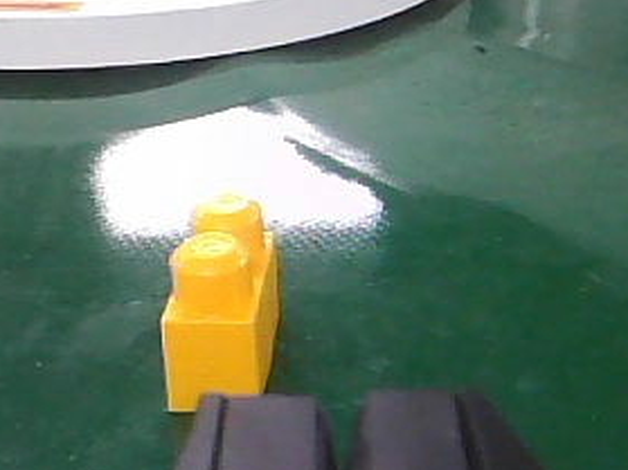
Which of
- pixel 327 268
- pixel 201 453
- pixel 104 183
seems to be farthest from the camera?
pixel 104 183

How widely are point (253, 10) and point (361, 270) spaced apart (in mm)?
268

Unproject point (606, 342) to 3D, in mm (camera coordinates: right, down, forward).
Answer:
(110, 40, 421)

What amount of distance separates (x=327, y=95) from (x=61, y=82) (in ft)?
0.528

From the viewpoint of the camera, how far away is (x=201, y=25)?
2.213 feet

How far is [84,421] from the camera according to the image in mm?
388

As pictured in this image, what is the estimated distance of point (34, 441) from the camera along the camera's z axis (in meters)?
0.380

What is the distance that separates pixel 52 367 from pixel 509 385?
16.6 centimetres

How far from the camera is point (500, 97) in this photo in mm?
634

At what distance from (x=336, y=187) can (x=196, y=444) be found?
439 mm

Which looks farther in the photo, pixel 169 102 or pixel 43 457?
pixel 169 102

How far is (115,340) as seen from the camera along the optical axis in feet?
1.410

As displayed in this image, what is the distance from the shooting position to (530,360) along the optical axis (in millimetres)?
412

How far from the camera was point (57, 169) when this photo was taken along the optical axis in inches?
22.27

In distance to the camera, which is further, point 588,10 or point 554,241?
point 588,10

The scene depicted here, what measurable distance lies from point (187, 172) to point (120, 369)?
0.545 ft

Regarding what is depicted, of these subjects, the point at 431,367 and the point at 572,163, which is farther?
the point at 572,163

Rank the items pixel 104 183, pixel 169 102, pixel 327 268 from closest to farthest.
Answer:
pixel 327 268 → pixel 104 183 → pixel 169 102

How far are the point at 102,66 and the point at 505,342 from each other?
345 mm

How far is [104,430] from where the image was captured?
0.383 meters

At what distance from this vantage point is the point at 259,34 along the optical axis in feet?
2.265

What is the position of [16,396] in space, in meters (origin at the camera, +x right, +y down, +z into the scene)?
(-0.105, 0.057, 0.402)

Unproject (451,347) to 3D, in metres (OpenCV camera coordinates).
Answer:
(0.052, 0.042, 0.422)
